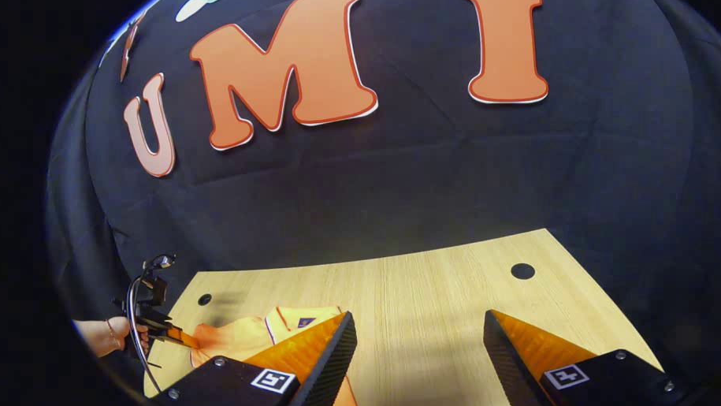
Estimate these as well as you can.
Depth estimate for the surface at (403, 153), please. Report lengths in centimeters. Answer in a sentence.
Along the camera's viewing axis, the surface at (403, 153) is 43.8 centimeters out.
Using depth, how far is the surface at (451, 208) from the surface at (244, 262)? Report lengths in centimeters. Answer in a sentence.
The actual distance between the surface at (451, 208) and the surface at (244, 262) is close to 58.6 centimeters.
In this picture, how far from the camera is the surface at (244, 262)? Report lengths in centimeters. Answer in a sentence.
The camera sees the surface at (244, 262) at a depth of 66.7 centimeters.
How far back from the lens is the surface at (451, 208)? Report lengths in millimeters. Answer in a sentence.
From the lens, the surface at (451, 208) is about 503 millimeters away.
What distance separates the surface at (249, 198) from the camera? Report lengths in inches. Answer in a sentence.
The camera sees the surface at (249, 198) at a depth of 21.0 inches.
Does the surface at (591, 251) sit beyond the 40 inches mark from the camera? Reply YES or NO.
NO.
